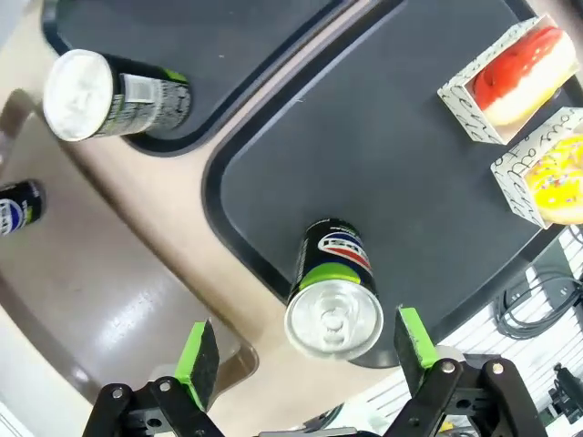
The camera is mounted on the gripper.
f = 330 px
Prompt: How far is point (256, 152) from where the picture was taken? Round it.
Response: 26 centimeters

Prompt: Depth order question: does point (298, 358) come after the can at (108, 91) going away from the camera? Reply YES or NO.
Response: YES

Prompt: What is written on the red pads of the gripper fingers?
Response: The pads are green and black, not red.

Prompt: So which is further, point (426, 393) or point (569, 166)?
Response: Point (569, 166)

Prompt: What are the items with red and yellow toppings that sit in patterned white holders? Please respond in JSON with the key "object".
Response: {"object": "hot dogs"}

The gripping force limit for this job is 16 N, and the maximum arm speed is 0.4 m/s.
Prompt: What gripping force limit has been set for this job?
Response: 16 N

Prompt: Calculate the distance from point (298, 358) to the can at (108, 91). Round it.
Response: 29 centimeters

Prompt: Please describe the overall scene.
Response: The view looks down on a light-coloured surface holding dark trays, a brownish-grey metallic tray, several drink cans and two food items in paper holders. Two gripper fingers extend into the view from the bottom edge. Some dark cables are visible toward the lower right.

